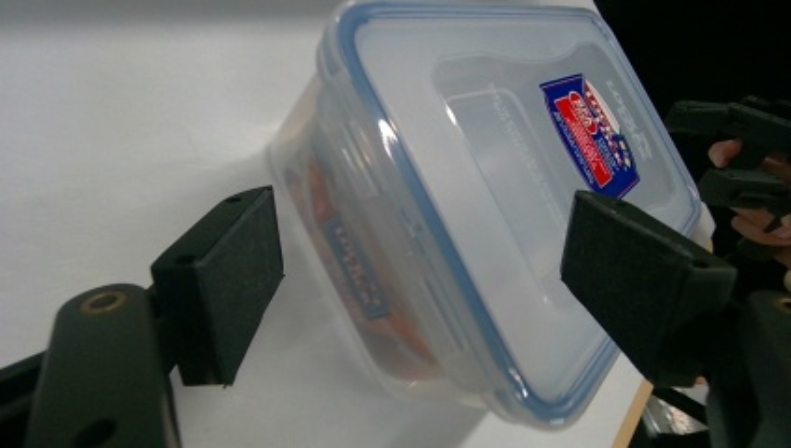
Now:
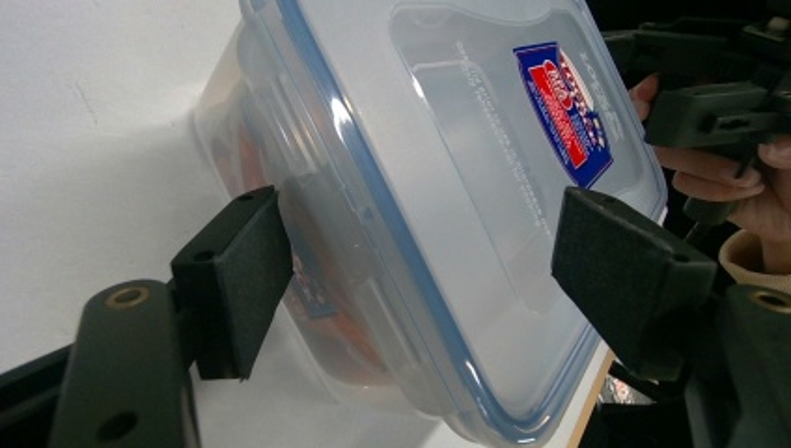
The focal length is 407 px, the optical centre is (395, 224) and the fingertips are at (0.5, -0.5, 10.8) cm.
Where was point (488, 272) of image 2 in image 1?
[521, 279]
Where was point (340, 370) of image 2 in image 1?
[392, 366]
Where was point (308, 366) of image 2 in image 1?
[364, 364]
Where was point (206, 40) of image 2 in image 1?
[280, 87]
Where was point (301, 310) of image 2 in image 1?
[358, 313]
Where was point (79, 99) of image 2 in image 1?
[183, 141]
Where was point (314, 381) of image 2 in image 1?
[369, 377]
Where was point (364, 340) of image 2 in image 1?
[415, 336]
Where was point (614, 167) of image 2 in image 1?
[641, 184]
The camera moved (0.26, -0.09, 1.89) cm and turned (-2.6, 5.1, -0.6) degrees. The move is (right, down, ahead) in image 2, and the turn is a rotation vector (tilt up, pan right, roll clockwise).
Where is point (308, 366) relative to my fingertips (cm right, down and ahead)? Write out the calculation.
Match in image 1: (364, 364)
Lens distortion: small
Corrected for the turn = (364, 364) rotated by (2.6, -5.1, 0.6) degrees = (327, 345)
Parallax in y = 345 - 366 = -21 px
Pixels from centre = 345 - 224 = 121 px
Depth = (focal length * move down - pixels from centre * move ahead) / parallax = (407 * (-0.09) - 121 * 1.89) / (-21) = (-36.63 - 228.69) / (-21) = -265.32 / (-21) = 12.6 cm
Right of the camera = (x - centre x) * depth / focal length = (308 - 395) * 12.6 / 407 = -2.7 cm
Down from the camera = (y - centre y) * depth / focal length = (366 - 224) * 12.6 / 407 = 4.4 cm
From the fingertips = (right, down, depth) - fingertips = (-2.7, 4.4, 12.6) - (0.5, -0.5, 10.8) = (-3.2, 4.9, 1.8) cm
Would closing now pinch that exact spot? no
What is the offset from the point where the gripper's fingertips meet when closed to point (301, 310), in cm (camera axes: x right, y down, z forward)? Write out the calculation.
Match in image 1: (358, 313)
Lens distortion: small
Corrected for the turn = (358, 313) rotated by (2.6, -5.1, 0.6) degrees = (321, 294)
Parallax in x = 321 - 301 = 20 px
Pixels from centre = 321 - 395 = -74 px
Depth = (focal length * move right - pixels from centre * move ahead) / parallax = (407 * 0.26 - (-74) * 1.89) / 20 = (105.82 - (-139.86)) / 20 = 245.68 / 20 = 12.3 cm
Right of the camera = (x - centre x) * depth / focal length = (301 - 395) * 12.3 / 407 = -2.8 cm
Down from the camera = (y - centre y) * depth / focal length = (310 - 224) * 12.3 / 407 = 2.6 cm
From the fingertips = (right, down, depth) - fingertips = (-2.8, 2.6, 12.3) - (0.5, -0.5, 10.8) = (-3.3, 3.1, 1.5) cm
Would closing now pinch that exact spot? no
